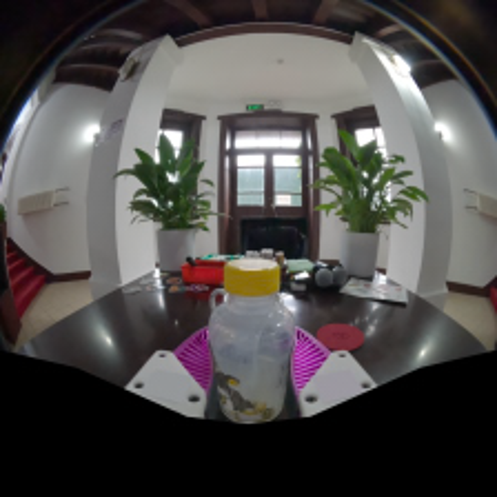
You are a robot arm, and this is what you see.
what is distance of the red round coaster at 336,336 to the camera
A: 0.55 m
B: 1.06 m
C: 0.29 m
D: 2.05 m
C
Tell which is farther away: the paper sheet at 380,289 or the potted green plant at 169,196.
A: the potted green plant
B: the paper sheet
A
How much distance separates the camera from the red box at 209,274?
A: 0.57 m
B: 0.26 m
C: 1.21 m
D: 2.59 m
A
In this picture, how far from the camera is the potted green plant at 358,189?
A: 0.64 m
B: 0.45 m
A
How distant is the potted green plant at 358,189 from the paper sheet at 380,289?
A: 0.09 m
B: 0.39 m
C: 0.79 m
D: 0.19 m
B
